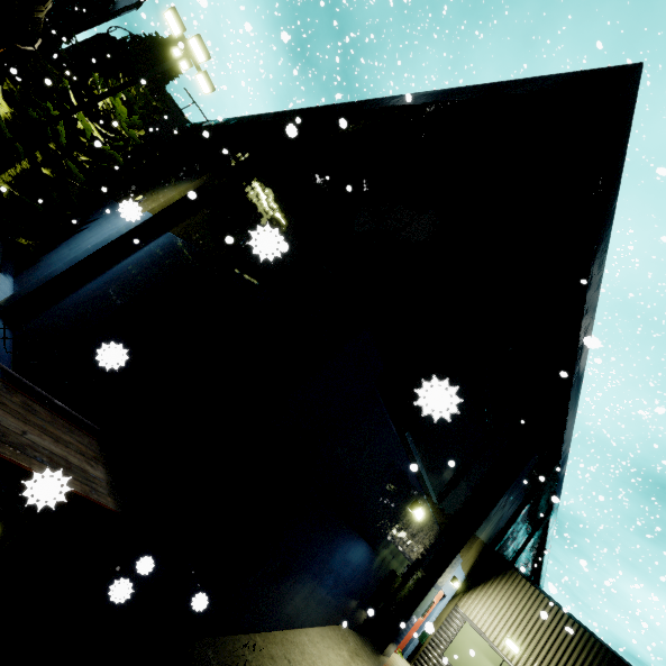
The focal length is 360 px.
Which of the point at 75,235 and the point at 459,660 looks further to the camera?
the point at 75,235

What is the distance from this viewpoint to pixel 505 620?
12.4 m

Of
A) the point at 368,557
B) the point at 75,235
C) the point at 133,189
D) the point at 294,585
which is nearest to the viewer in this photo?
the point at 294,585

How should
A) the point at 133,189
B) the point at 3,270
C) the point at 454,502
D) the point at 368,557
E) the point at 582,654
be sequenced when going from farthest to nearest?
the point at 133,189 → the point at 3,270 → the point at 582,654 → the point at 454,502 → the point at 368,557

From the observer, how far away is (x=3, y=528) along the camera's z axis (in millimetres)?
2808

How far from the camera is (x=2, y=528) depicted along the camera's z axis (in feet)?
9.21

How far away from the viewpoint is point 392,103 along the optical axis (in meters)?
8.50

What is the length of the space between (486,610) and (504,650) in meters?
1.17

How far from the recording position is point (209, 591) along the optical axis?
5.20 meters

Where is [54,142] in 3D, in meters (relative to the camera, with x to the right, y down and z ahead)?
(-9.91, -6.79, 13.28)

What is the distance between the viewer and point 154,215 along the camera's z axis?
11605mm

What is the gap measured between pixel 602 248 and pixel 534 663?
13362 mm

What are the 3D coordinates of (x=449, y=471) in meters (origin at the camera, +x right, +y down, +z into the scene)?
(3.17, 3.75, 9.55)

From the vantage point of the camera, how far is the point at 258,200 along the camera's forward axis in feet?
34.8

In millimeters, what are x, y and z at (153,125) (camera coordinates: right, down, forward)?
(-10840, -12543, 22419)

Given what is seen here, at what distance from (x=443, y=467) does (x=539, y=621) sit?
8.35 meters

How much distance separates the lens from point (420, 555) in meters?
10.2

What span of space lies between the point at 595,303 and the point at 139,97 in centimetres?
1722

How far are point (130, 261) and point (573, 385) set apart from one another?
43.3 ft

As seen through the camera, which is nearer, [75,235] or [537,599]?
[537,599]

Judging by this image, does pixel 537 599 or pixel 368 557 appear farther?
pixel 537 599

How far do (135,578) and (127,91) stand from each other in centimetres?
1758

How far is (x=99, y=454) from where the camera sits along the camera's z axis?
3.36m
